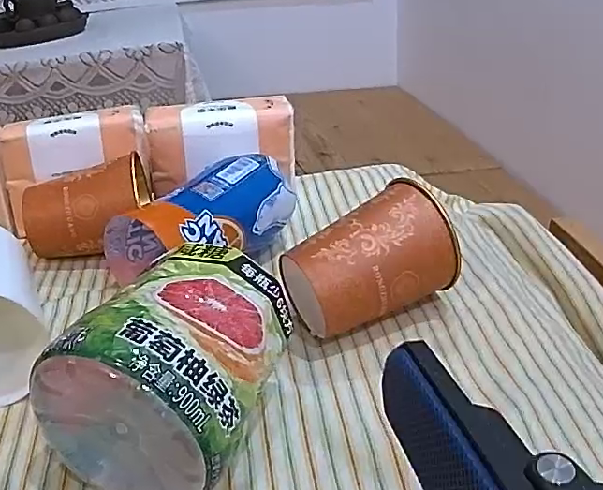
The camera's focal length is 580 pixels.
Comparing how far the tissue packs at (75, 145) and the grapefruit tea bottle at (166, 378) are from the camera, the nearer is the grapefruit tea bottle.
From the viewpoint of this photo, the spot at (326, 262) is 30.0 cm away.
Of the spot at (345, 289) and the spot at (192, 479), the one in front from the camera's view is the spot at (192, 479).
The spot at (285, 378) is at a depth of 29.8 cm.
